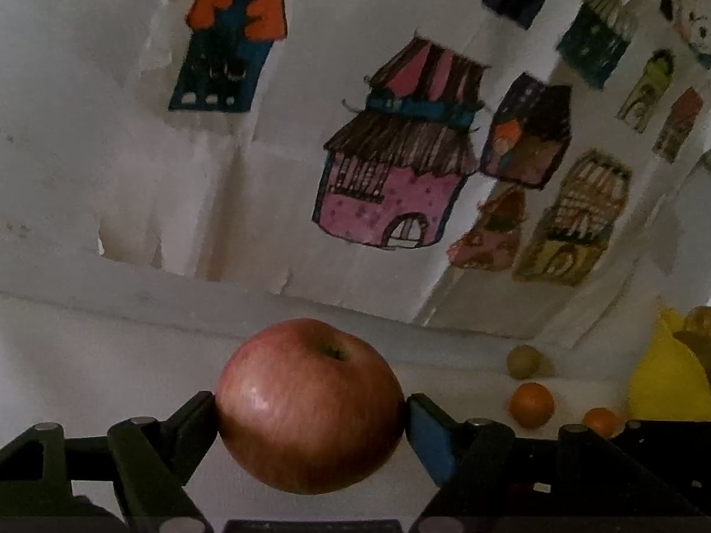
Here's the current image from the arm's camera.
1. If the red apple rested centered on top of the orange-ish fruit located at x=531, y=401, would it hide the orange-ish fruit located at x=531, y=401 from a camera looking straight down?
Yes
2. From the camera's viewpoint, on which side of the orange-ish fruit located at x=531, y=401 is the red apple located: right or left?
Left
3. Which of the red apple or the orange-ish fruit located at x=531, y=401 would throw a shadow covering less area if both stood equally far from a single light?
The orange-ish fruit
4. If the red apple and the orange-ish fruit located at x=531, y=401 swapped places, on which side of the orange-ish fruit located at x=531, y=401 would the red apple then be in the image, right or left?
Right
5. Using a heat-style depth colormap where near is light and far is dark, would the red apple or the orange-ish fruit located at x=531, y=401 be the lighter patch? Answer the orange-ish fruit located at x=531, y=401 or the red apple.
The red apple
